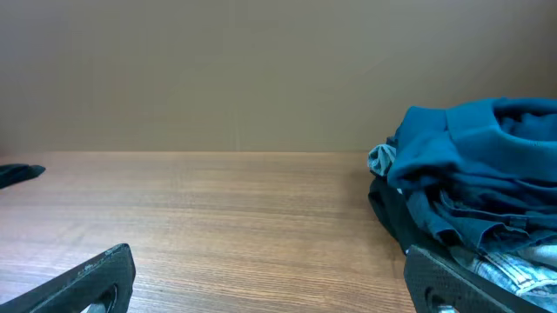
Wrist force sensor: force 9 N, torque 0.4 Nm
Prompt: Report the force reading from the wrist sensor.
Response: The wrist sensor reads a force of 9 N.

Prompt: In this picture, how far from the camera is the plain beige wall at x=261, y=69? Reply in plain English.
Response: The depth is 0.572 m.

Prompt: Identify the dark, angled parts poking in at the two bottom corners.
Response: They are the fingers of the gripper.

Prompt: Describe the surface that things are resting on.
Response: It is a flat, light brown surface with a wood grain.

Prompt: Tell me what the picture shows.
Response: A heap of crumpled fabric, mostly dark blue, sits at the right of a wood-grain surface in front of a plain wall, with dark gripper fingers in the lower corners and a small dark item at the left edge.

